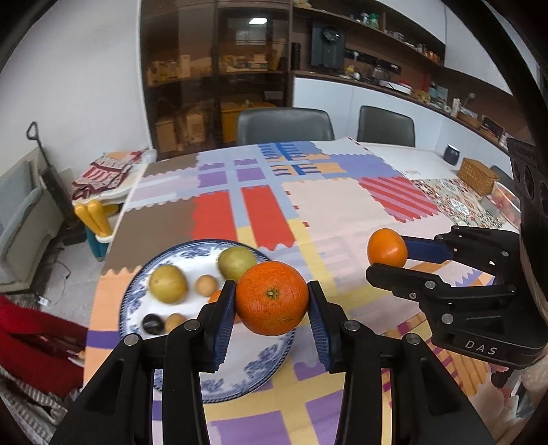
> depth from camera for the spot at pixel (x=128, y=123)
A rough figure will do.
111 cm
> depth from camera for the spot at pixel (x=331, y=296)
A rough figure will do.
25 cm
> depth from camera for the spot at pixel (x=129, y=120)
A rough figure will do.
109 cm
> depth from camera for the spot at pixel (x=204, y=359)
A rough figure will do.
6 cm
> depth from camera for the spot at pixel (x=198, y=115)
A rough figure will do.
109 cm
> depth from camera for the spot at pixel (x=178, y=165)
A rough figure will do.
53 cm
